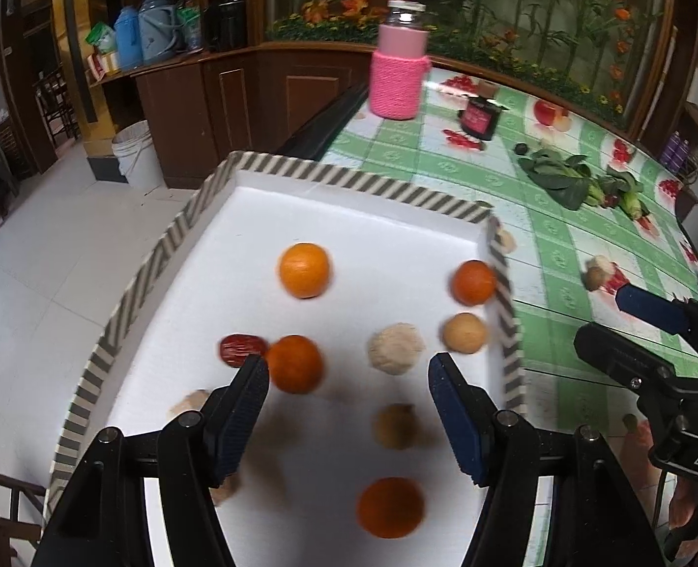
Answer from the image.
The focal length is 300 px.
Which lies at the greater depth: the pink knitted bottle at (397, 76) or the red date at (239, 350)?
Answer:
The pink knitted bottle is the more distant one.
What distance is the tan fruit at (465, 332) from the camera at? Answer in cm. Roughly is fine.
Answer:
Its depth is about 17 cm.
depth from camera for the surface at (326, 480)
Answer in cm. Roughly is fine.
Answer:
The camera is 13 cm from the surface at (326, 480).
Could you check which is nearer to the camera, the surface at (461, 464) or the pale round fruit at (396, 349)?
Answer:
The surface at (461, 464) is the nearer one.
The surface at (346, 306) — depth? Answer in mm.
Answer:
Somewhere near 195 mm.
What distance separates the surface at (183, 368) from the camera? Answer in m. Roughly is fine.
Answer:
Roughly 0.15 m.
